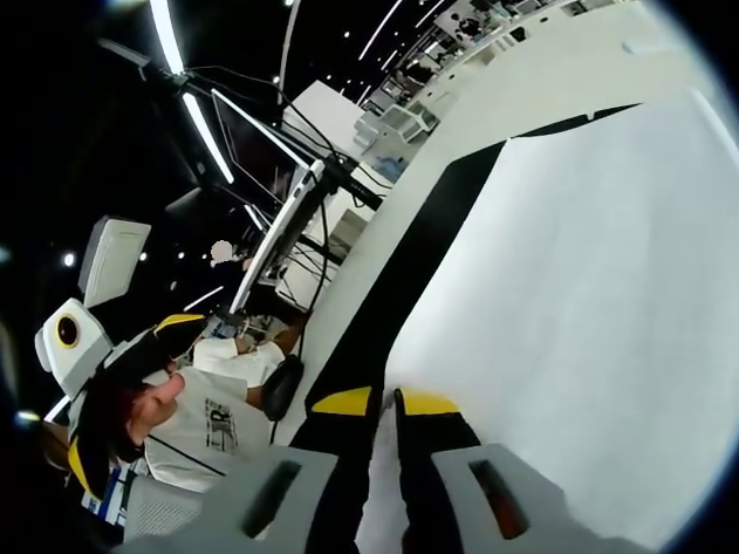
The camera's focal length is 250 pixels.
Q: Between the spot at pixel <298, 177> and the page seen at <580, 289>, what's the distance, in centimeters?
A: 40.4cm
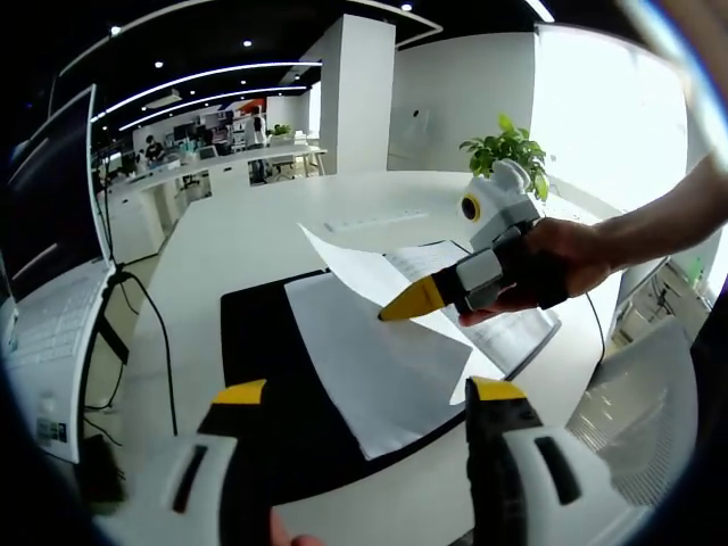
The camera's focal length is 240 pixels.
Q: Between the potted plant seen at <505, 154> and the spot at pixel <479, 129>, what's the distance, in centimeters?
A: 205.0cm
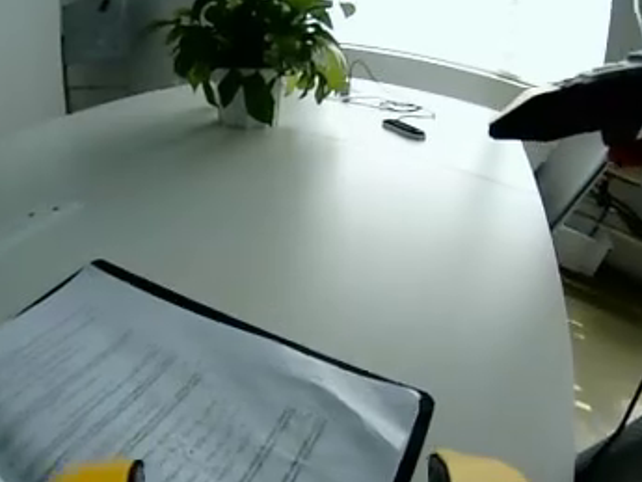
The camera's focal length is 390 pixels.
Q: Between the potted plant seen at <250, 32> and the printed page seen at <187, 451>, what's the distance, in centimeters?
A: 67.5cm
